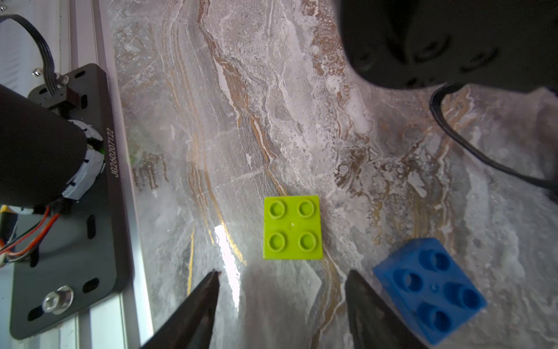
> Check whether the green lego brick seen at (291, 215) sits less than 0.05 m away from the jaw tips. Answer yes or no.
yes
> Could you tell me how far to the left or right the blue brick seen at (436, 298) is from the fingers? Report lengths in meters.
Probably 0.072 m to the right.
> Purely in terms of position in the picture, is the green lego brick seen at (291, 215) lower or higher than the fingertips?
In the picture, the green lego brick seen at (291, 215) appears higher than the fingertips.
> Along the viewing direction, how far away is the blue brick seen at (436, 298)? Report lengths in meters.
Around 0.090 m.
